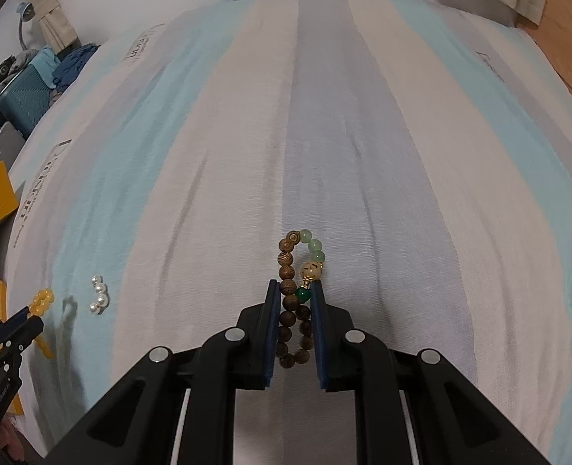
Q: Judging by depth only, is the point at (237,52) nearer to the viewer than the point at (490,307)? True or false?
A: false
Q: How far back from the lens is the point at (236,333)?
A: 7.9 cm
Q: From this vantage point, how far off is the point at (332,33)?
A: 38.0 cm
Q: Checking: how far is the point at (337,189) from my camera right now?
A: 20.3 cm
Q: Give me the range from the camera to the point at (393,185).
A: 19.9 cm
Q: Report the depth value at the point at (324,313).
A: 9.3 cm
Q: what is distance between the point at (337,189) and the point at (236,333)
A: 15.5 cm
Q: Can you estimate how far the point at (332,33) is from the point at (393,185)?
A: 40.9 cm
